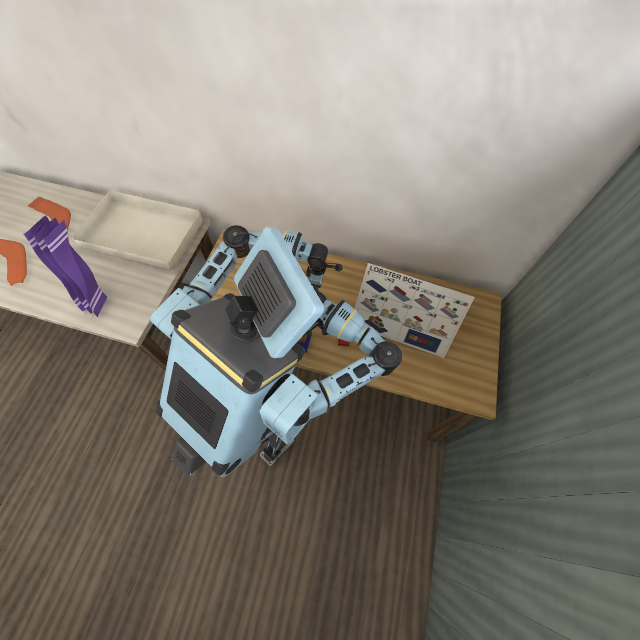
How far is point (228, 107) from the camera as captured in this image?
1255mm

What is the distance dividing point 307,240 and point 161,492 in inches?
61.03

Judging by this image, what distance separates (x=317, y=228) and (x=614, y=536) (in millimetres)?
1426

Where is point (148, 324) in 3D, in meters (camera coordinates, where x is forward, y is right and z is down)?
(1.497, -0.725, 0.019)

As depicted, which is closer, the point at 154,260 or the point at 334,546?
the point at 154,260

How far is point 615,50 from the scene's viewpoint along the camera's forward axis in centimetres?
84.4

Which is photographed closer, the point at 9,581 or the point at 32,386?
the point at 9,581

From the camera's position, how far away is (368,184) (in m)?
1.371

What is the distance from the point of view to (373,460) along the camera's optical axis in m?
1.993

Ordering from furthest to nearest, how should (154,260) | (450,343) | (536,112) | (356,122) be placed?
(154,260)
(450,343)
(356,122)
(536,112)

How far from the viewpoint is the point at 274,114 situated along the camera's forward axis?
1.229 metres

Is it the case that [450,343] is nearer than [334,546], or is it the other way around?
[450,343]

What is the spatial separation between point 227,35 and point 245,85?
5.49 inches

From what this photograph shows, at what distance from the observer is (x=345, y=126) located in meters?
1.195

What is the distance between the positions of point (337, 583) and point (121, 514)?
45.84 inches

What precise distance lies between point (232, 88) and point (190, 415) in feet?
3.591

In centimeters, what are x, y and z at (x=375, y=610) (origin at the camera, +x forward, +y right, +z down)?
(167.8, 26.3, 137.7)

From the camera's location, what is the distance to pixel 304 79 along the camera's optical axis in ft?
3.609

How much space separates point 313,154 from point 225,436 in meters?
1.038

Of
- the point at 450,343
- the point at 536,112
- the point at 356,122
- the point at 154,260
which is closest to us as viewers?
the point at 536,112

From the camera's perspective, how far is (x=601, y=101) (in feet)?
3.076

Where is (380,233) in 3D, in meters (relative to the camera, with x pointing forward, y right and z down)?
(1.579, 0.270, -0.386)

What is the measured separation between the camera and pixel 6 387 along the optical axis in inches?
85.62
